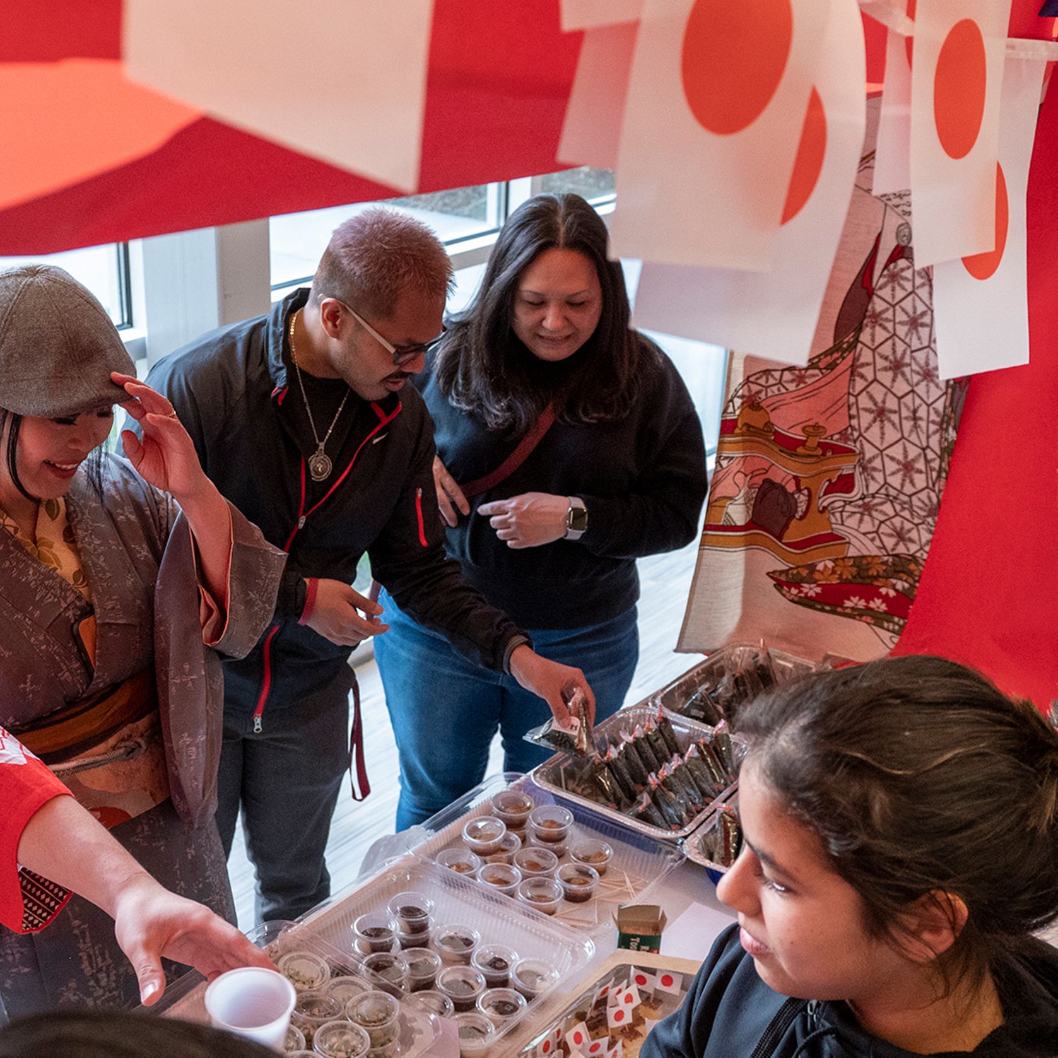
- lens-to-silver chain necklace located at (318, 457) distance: 215 cm.
